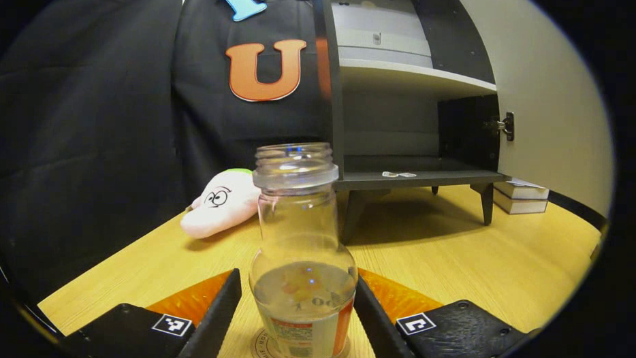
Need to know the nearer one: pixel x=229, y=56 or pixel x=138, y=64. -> Pixel x=138, y=64, it seems.
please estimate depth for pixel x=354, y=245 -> It's about 35.8 cm away.
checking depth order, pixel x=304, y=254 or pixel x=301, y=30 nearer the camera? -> Pixel x=304, y=254 sits closer.
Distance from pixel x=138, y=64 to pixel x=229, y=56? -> Roughly 35.3 cm.
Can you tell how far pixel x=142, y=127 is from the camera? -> Approximately 54.3 cm.
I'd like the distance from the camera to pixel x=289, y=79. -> Its depth is about 67.0 cm.
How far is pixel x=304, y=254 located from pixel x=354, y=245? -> approx 28.0 cm
